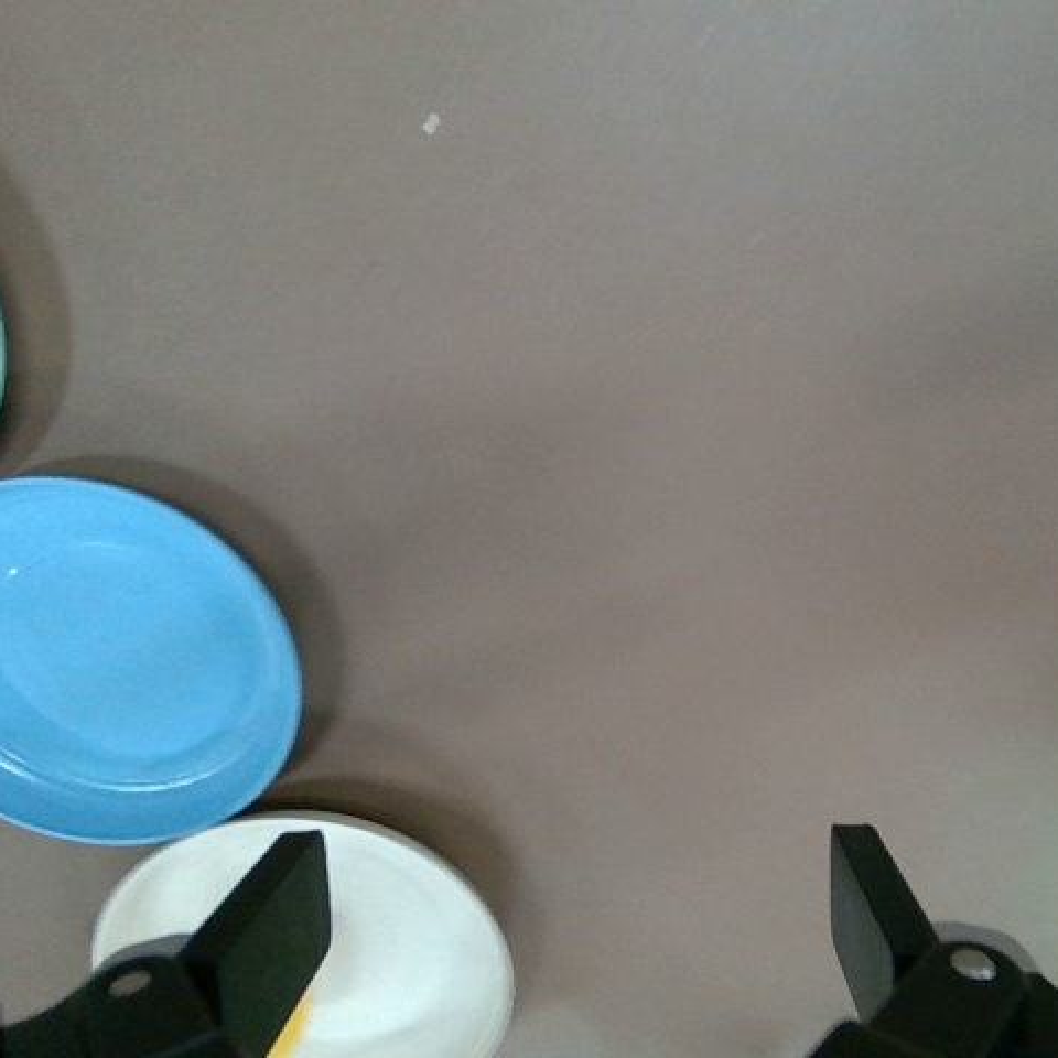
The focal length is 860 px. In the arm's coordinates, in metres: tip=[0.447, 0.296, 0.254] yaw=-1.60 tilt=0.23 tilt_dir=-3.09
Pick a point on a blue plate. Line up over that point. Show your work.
Blue plate: at (113, 684)
Spot straight below the gripper: (596, 474)
Offset right in the picture ≈ -0.248 m
Offset up in the picture ≈ -0.103 m
Picture right, in the arm's axes = (cos(yaw), sin(yaw)) = (cos(-1.60), sin(-1.60)) = (-0.029, -1.000)
Picture up, in the arm's axes = (-sin(yaw), cos(yaw)) = (1.000, -0.029)
Move = offset right × picture right + offset up × picture up = -0.248 × (-0.029, -1.000) + (-0.103) × (1.000, -0.029) = (-0.096, 0.251) m
Target = tip + move = (0.447, 0.296) + (-0.096, 0.251) = (0.351, 0.547) m
Distance to move = √((-0.096)² + 0.251²) = 0.269 m
Lined up before moving (within 0.02 m)? 0.269 ≥ 0.02, so no
